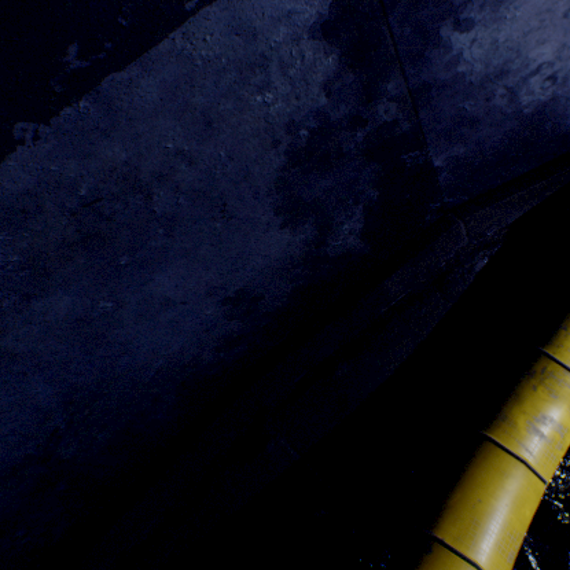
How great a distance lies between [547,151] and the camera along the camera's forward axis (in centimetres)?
207

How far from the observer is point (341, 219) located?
78.6 inches

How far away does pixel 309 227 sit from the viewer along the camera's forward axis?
195cm

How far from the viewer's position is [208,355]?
7.42ft

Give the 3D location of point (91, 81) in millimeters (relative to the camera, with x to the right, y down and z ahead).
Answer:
(-507, -549, 1213)

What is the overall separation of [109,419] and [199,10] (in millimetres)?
1752

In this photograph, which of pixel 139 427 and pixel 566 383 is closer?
pixel 566 383

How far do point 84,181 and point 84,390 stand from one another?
968 mm

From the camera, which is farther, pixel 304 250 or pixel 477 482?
pixel 304 250

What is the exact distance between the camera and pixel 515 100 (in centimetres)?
177

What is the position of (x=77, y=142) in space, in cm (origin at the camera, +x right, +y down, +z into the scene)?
(-58, -41, 131)

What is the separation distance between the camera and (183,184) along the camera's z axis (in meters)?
1.55

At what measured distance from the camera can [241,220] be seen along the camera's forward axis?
1.76 m

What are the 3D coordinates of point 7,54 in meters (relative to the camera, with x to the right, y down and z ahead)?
(-0.65, -0.55, 1.10)

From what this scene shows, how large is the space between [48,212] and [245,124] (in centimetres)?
66

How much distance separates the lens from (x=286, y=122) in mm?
1534

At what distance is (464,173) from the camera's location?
209 centimetres

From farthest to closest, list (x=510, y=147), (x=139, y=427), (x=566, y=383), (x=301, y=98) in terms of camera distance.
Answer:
(x=139, y=427), (x=510, y=147), (x=566, y=383), (x=301, y=98)

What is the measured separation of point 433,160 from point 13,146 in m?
1.61

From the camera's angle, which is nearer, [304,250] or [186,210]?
[186,210]

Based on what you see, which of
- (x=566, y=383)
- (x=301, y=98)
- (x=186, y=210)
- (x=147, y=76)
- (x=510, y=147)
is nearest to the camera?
(x=147, y=76)

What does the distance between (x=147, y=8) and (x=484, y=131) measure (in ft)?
4.86

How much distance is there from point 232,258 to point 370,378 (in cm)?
110
